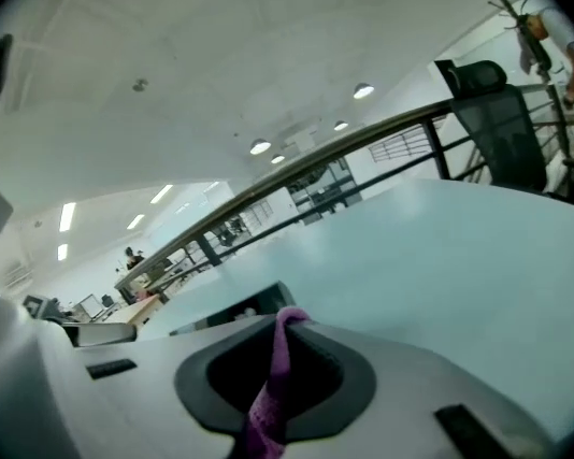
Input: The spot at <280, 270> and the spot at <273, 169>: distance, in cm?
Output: Approximately 637 cm.
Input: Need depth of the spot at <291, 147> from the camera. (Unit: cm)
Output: Approximately 557 cm.
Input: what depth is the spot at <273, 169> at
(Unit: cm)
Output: Approximately 625 cm.
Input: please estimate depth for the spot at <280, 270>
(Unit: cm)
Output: Approximately 42 cm.
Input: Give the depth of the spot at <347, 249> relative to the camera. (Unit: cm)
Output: Approximately 35 cm.
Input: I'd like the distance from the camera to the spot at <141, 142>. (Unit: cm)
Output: Approximately 185 cm.
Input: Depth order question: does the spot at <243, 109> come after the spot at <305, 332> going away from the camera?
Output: Yes.
